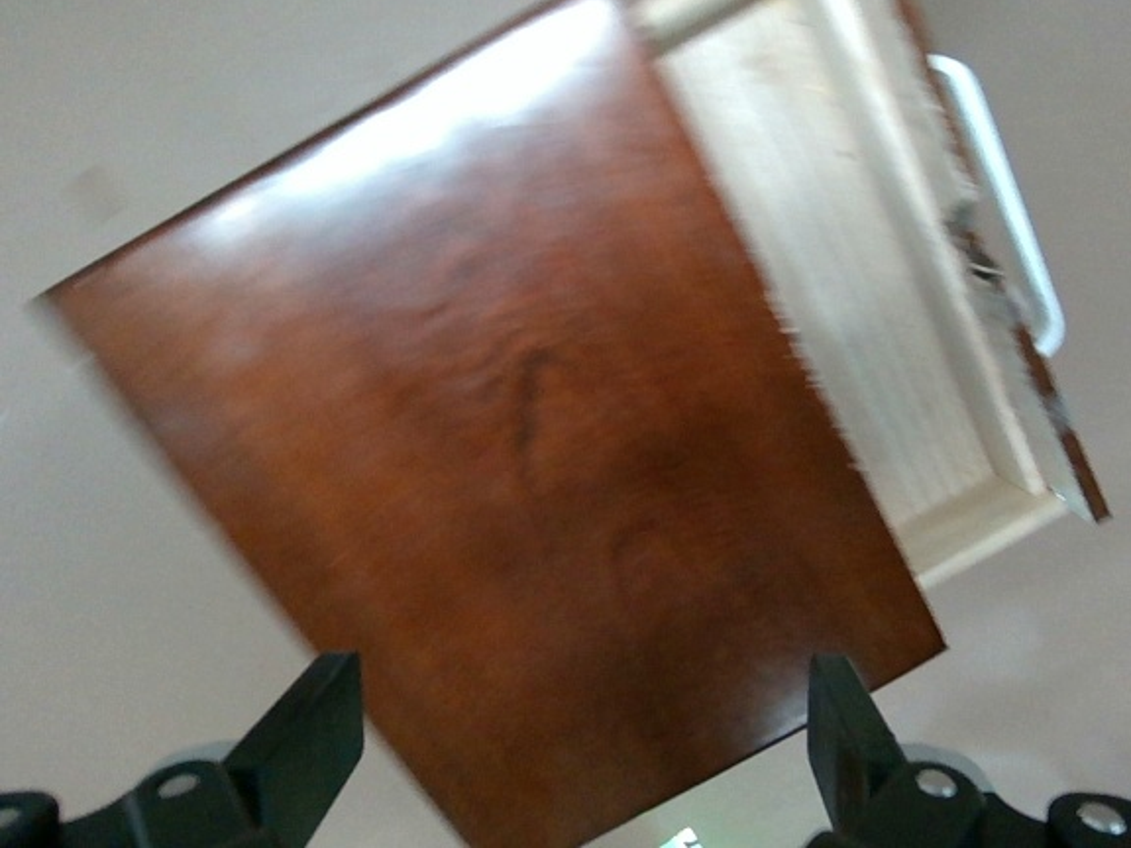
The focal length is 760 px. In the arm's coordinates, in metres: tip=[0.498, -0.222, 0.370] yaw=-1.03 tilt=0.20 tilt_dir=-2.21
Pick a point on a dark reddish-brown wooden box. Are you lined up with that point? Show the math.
Dark reddish-brown wooden box: at (511, 417)
Spot straight below the gripper: (578, 425)
Error right in the picture ≈ -0.028 m
Error up in the picture ≈ 0.005 m
Picture right, in the arm's axes = (cos(yaw), sin(yaw)) = (cos(-1.03), sin(-1.03)) = (0.515, -0.857)
Picture up, in the arm's axes = (-sin(yaw), cos(yaw)) = (0.857, 0.515)
Move = error right · picture right + error up · picture up = -0.028 · (0.515, -0.857) + 0.005 · (0.857, 0.515) = (-0.010, 0.027) m
Target = tip + move = (0.498, -0.222) + (-0.010, 0.027) = (0.488, -0.195) m
Length of the move = √((-0.010)² + 0.027²) = 0.029 m
Lined up (within 0.02 m)? 0.029 ≥ 0.02, so no
